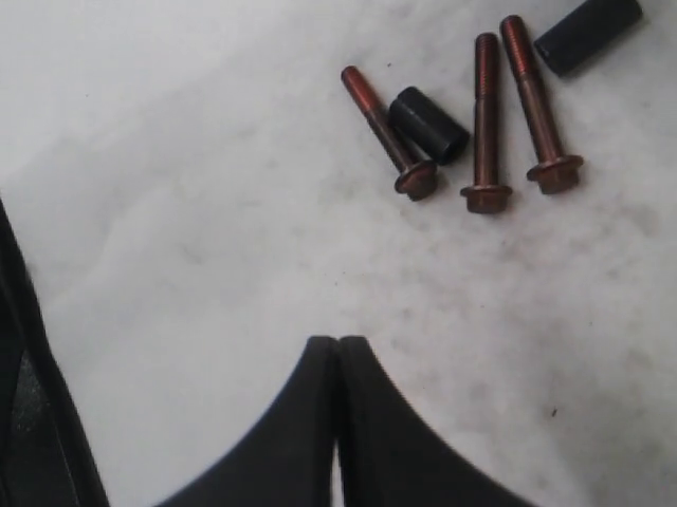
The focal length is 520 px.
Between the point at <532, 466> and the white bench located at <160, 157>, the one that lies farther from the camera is the white bench located at <160, 157>.
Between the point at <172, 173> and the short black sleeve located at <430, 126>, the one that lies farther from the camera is the point at <172, 173>.
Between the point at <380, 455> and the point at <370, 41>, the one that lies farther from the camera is the point at <370, 41>.
